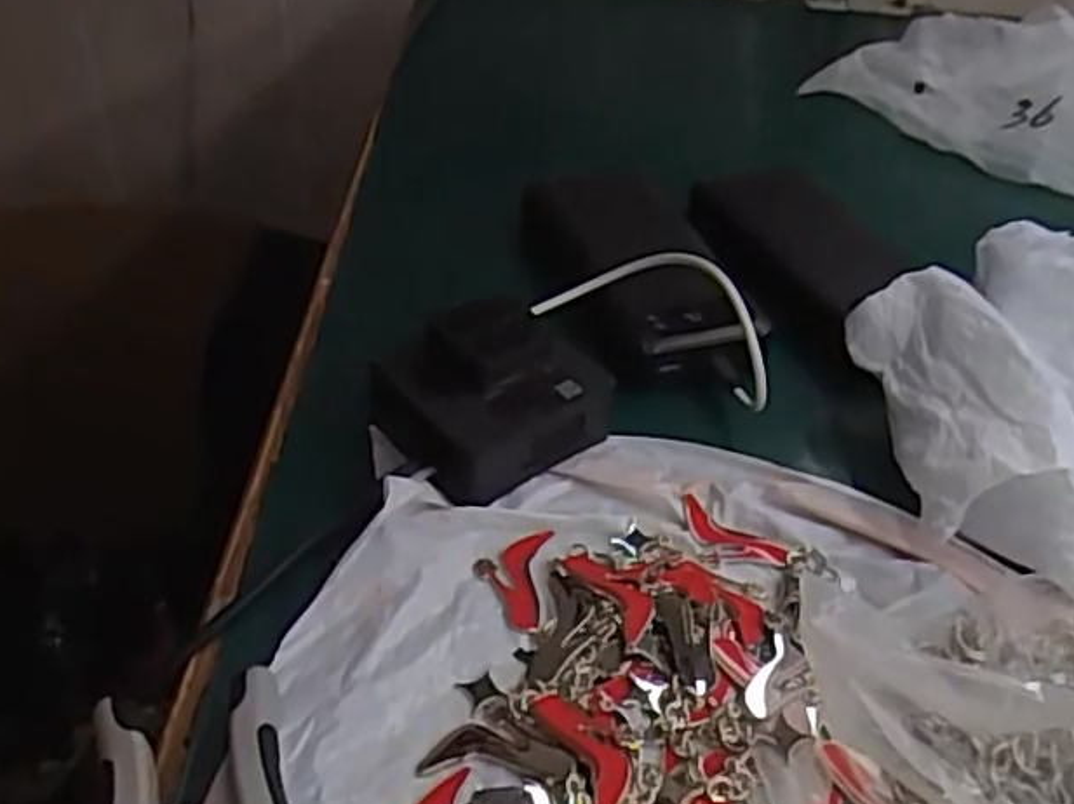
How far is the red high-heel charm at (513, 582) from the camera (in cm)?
38.0
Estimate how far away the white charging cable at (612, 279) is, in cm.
44.5
